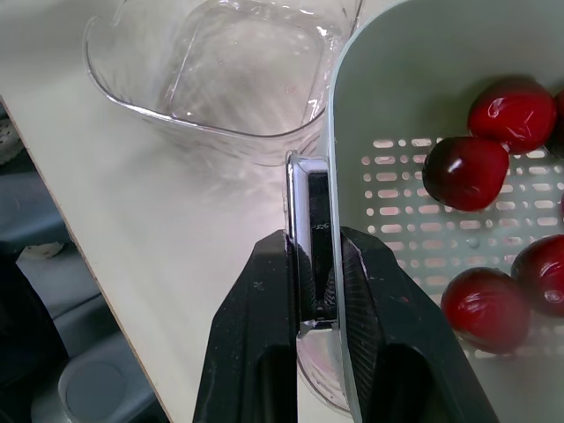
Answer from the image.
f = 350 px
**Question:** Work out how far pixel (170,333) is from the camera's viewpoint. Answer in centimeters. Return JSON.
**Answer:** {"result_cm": 24.9}

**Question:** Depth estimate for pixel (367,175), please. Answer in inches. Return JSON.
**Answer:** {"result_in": 5.8}

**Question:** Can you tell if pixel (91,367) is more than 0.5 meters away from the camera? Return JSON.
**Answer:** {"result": false}

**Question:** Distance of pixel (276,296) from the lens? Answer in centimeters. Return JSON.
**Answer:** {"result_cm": 6.6}

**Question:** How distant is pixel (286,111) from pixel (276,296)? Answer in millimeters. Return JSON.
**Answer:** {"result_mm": 226}

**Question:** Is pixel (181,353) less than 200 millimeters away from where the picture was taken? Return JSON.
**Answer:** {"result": false}

